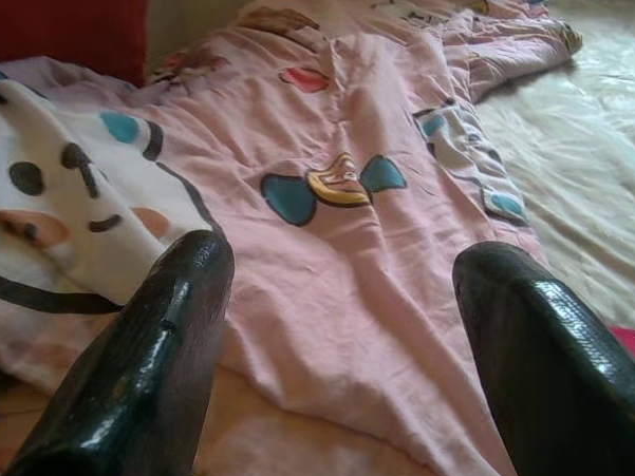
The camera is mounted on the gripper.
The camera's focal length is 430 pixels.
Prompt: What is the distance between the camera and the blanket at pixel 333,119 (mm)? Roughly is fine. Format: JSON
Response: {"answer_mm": 436}

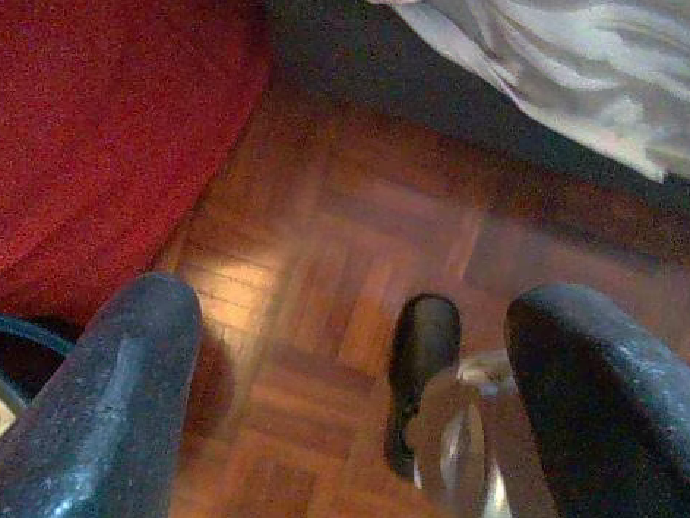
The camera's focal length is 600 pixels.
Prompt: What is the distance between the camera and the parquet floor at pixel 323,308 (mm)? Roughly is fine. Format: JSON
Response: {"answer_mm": 645}

